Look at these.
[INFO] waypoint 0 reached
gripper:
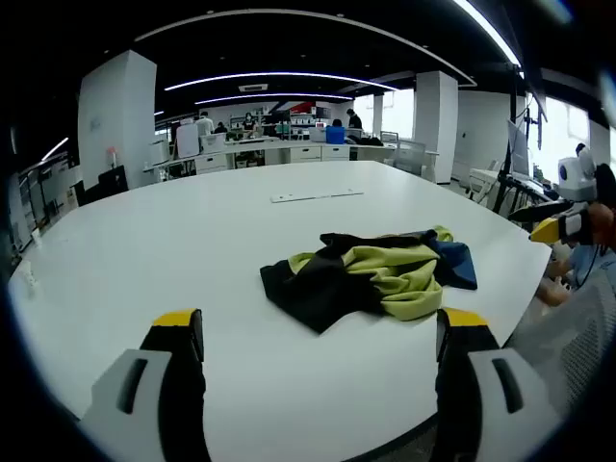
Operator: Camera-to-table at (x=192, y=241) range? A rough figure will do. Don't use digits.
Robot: Thirty-eight centimetres
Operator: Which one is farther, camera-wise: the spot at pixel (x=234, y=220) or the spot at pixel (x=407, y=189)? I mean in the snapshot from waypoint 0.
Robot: The spot at pixel (x=407, y=189)
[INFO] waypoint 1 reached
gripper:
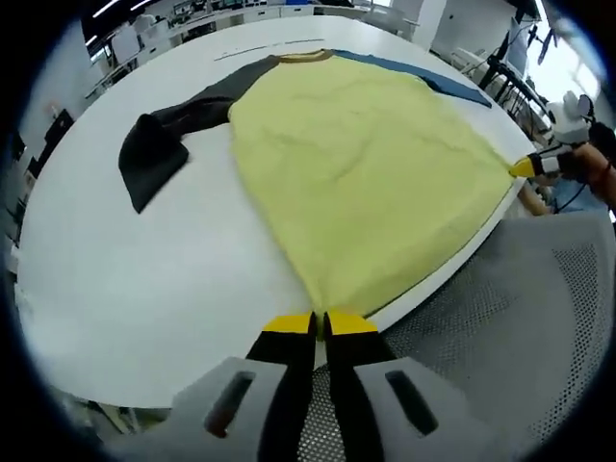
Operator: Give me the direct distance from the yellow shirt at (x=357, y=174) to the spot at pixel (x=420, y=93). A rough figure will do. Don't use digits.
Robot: Twenty-four centimetres
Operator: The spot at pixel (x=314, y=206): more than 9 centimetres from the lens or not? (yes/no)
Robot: Yes
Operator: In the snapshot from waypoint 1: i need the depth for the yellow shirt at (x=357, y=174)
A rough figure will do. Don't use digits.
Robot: Seventeen centimetres
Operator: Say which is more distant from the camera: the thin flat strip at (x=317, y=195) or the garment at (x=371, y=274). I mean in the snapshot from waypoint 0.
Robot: The thin flat strip
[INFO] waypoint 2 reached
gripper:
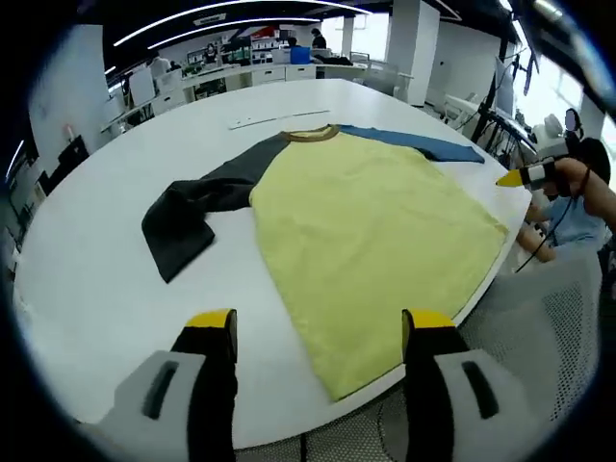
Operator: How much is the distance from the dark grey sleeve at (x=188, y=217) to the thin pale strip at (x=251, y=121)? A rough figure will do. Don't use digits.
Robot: Thirty-six centimetres
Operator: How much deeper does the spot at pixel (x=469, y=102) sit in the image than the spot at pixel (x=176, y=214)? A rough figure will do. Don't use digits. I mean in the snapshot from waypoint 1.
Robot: Fourteen centimetres
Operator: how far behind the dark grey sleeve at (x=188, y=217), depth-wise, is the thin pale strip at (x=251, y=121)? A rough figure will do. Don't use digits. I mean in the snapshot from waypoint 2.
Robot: Twenty-five centimetres
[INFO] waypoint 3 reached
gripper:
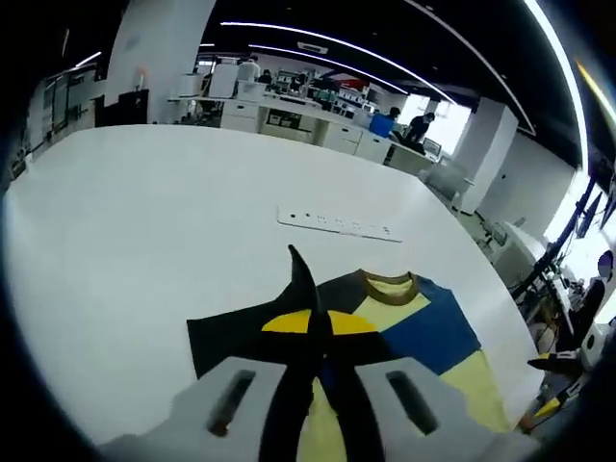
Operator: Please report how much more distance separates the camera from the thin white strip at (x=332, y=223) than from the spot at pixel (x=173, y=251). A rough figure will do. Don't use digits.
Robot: Eighteen centimetres
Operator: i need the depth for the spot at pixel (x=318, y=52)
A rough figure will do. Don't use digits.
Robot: Four hundred forty-five centimetres
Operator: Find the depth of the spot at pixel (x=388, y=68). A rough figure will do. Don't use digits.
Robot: Four hundred fifty-seven centimetres
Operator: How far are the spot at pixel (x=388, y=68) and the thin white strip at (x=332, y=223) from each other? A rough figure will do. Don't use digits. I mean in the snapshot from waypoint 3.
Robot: Six hundred seventy-five centimetres
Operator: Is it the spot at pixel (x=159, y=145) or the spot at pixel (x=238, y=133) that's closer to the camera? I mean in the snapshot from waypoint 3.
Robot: The spot at pixel (x=159, y=145)
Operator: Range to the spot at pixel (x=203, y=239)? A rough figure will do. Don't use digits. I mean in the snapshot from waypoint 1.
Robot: Fifteen centimetres
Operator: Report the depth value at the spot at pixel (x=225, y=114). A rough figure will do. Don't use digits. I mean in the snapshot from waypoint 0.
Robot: Five hundred thirty-two centimetres
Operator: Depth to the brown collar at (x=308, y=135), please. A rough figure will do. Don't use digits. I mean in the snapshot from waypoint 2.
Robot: Forty centimetres
